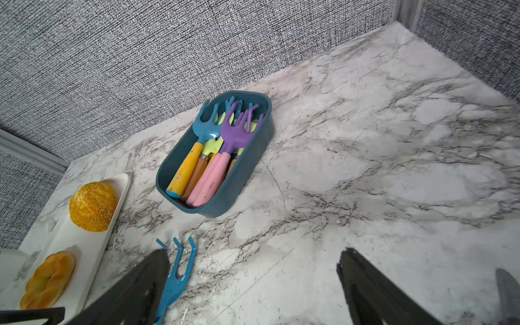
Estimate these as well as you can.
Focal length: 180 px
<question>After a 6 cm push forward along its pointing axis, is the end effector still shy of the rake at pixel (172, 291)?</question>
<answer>Yes.</answer>
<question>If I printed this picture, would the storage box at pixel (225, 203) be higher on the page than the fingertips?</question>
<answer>Yes.</answer>
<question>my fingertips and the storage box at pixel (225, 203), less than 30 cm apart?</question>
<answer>Yes.</answer>
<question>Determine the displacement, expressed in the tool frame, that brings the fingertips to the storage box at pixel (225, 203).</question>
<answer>It's 4.7 cm to the left, 10.6 cm down and 17.1 cm forward in the gripper's frame.</answer>
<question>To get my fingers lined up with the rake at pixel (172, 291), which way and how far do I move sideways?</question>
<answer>About 12.7 cm to the left, I think.</answer>
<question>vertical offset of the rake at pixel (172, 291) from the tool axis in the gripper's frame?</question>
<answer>The up/down offset of the rake at pixel (172, 291) from the tool axis, in gripper coordinates, is 21.4 cm down.</answer>
